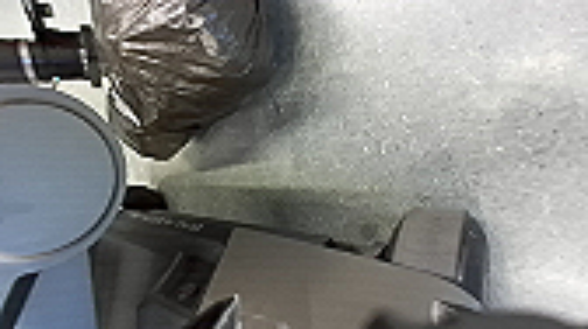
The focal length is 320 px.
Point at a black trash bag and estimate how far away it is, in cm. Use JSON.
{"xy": [187, 47], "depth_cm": 33.8}
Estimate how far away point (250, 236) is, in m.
0.30
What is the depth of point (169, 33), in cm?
33.3
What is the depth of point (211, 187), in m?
0.57
